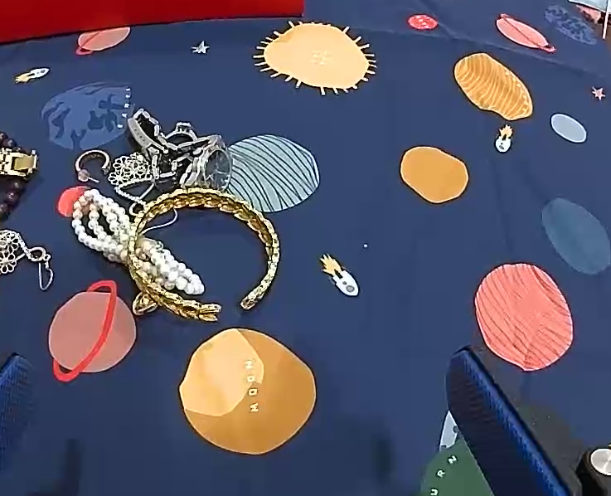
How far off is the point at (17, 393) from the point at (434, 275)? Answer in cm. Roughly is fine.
16 cm

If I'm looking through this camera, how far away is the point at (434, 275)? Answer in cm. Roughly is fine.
21 cm

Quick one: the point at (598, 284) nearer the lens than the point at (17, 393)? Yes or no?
no

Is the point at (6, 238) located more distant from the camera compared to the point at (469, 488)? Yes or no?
yes

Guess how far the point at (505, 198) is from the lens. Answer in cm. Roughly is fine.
23 cm

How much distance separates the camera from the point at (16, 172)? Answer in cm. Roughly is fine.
21 cm

